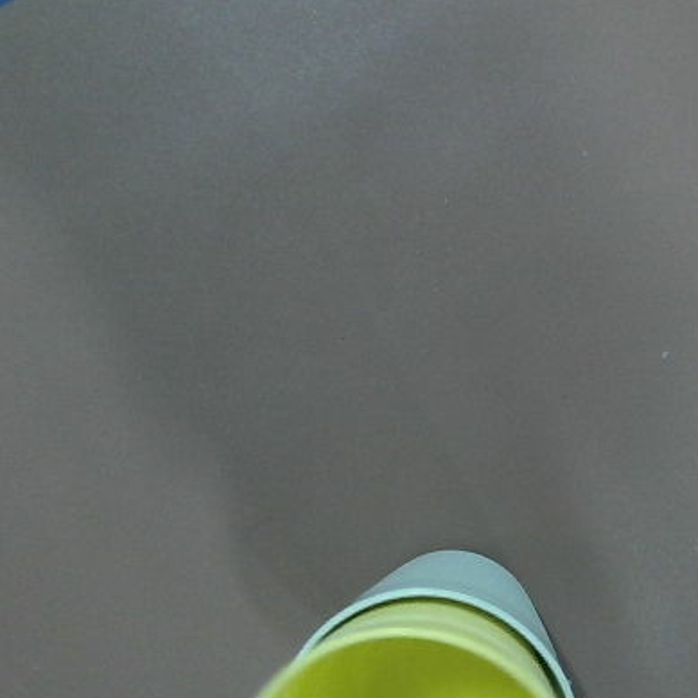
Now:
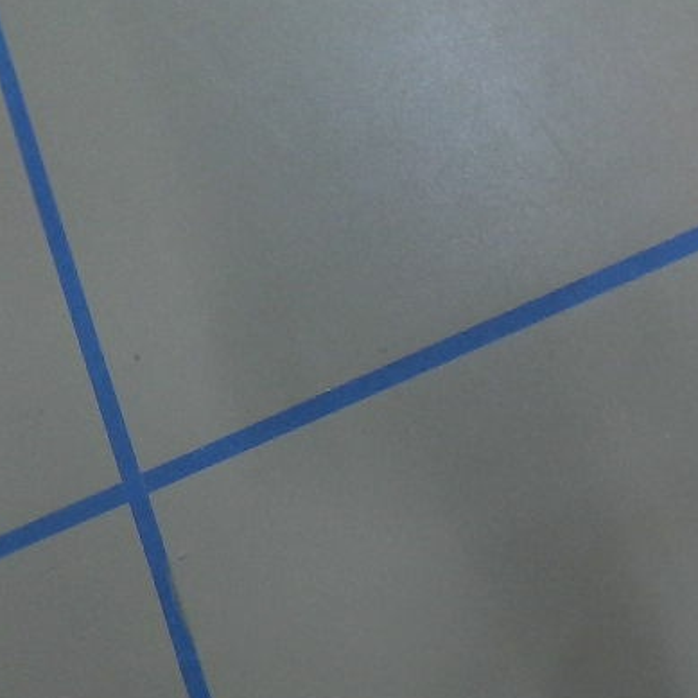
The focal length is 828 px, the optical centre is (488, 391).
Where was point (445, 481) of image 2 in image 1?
[29, 158]
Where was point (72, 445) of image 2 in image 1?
out of view
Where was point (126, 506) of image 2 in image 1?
out of view
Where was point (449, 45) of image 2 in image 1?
out of view
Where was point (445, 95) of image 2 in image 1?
out of view
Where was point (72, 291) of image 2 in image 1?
out of view
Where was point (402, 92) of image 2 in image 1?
out of view
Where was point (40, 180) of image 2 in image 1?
out of view
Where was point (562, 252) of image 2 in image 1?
out of view
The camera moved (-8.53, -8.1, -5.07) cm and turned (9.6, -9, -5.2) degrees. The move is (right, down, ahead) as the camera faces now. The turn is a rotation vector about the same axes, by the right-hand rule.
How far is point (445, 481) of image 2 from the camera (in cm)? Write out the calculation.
Same point in image 1: (29, 158)
Lens distortion: small
Without the rotation = (29, 158) rotated by (-9.6, 9, 5.2) degrees = (213, 282)
Parallax in x = 213 - 445 = -232 px
Pixels from centre = 213 - 488 = -275 px
Depth = (focal length * move right - pixels from centre * move ahead) / parallax = (828 * (-8.53) - (-275) * (-5.07)) / (-232) = (-7062.84 - 1394.25) / (-232) = -8457.09 / (-232) = 36.5 cm
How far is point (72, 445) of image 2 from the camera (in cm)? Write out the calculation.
Same point in image 1: out of view, so can't triangulate
Depth by eye ~ 39.1 cm
